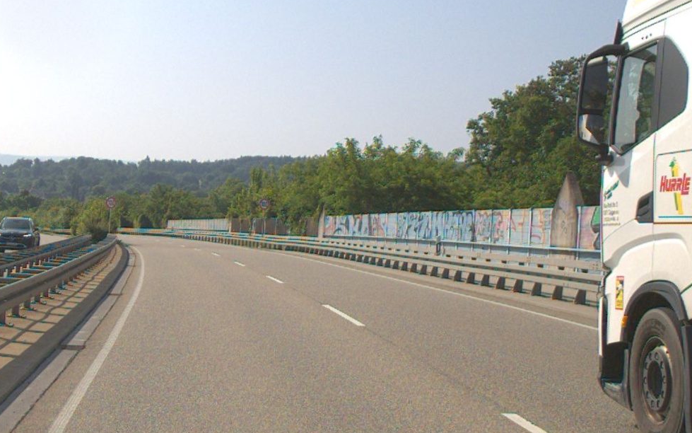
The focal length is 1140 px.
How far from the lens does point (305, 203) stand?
77.6 meters

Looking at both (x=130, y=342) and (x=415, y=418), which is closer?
(x=415, y=418)

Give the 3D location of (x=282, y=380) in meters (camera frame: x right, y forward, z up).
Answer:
(-0.63, 11.21, -1.54)

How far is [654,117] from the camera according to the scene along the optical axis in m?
8.33

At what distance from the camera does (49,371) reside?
1141 centimetres

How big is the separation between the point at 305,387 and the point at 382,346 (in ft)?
12.5

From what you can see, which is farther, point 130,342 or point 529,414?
point 130,342

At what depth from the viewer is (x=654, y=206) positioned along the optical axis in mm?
8593

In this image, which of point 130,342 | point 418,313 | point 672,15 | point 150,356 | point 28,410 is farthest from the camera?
point 418,313

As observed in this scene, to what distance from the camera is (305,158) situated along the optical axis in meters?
80.0

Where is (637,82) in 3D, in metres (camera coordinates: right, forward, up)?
(2.02, 8.21, 0.89)

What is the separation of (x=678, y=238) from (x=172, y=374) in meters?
5.45

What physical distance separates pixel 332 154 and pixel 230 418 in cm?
5937

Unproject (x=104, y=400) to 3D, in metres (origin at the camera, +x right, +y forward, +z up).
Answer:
(-2.10, 9.80, -1.53)

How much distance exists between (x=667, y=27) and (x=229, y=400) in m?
4.61

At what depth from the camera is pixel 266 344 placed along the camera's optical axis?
1454 cm

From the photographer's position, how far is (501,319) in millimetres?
19192

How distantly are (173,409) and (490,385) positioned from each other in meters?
3.40

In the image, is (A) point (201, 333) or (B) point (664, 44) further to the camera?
(A) point (201, 333)

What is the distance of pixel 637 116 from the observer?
26.9 feet

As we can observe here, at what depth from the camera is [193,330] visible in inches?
634

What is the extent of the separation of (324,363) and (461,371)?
152 cm

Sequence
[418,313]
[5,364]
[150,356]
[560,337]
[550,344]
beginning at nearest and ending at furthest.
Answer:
[5,364] < [150,356] < [550,344] < [560,337] < [418,313]
